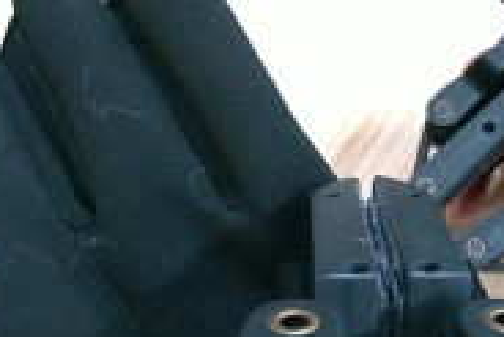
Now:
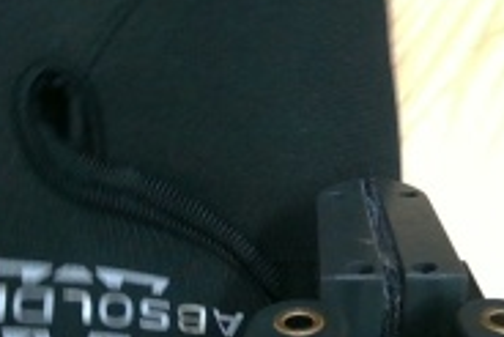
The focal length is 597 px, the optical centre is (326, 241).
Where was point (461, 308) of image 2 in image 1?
on the gripper
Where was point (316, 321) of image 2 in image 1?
on the gripper
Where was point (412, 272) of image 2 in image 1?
on the gripper
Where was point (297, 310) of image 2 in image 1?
on the gripper
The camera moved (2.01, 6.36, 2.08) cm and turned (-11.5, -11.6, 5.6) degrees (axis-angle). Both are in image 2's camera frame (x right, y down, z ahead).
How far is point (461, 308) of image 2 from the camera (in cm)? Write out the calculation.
Same point in image 1: it moves with the camera, so can't triangulate
Depth by eye ≈ 8.0 cm
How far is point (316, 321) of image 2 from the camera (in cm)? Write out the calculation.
Same point in image 1: it moves with the camera, so can't triangulate
Depth by eye ≈ 7.7 cm
